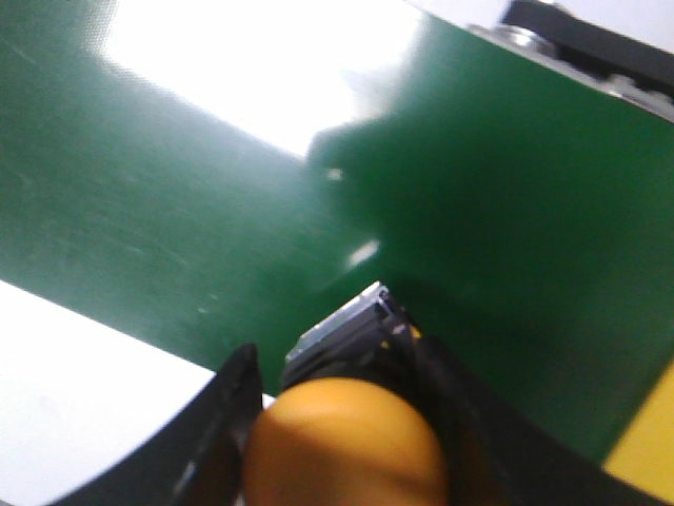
Tell me: the grey metal block located at 343,320 or the yellow button located at 343,443, which is nearer the camera?
the yellow button
i need the depth for pixel 562,44
Report lengths in inches. A rough figure will do.
7 in
From the camera's point of view, is pixel 298,197 more than 20 in away?
no
Is the camera closer to pixel 18,420 than to pixel 457,30?
no
What distance is pixel 310,194 from the camera at (inches)? A rough figure will do.
7 in
Need to know if pixel 135,147 is further from the camera than pixel 468,454.
yes
